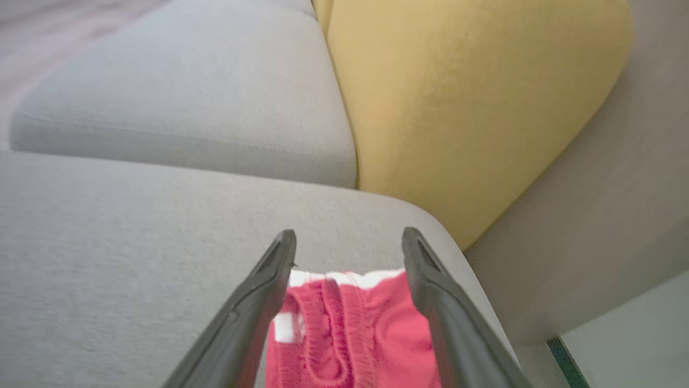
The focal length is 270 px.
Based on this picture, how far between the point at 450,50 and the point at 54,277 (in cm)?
45.0

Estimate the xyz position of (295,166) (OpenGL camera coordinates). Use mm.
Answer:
(-84, 85, -456)

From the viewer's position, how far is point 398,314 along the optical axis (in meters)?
0.203

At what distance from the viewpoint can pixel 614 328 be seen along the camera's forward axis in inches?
20.17

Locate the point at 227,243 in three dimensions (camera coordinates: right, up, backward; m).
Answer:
(-0.106, -0.025, -0.241)

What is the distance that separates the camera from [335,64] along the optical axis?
856 millimetres

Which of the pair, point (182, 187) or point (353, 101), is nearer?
point (182, 187)

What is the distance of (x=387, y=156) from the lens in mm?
454

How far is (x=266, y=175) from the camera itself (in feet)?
1.469

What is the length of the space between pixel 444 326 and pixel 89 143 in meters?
0.511

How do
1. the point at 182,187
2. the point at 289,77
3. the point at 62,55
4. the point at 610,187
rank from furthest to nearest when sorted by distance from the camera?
the point at 62,55 → the point at 289,77 → the point at 610,187 → the point at 182,187

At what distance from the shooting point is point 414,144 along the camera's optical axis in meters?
0.412

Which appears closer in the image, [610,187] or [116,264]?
[116,264]

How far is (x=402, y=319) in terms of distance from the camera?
0.664 feet

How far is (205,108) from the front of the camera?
426 mm

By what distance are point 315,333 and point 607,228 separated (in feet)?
1.552

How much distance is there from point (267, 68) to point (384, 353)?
610mm
